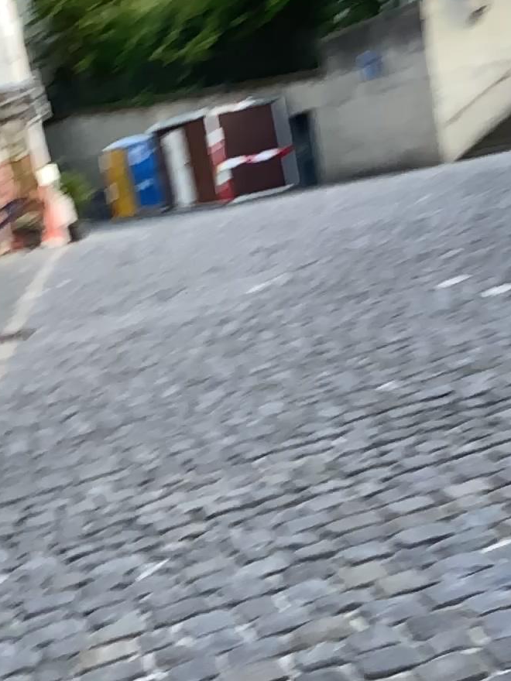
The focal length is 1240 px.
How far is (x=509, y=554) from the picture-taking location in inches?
121

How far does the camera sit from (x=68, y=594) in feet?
11.3

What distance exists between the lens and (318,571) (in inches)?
127

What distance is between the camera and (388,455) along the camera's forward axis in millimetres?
4059

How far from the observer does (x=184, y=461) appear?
14.9 ft
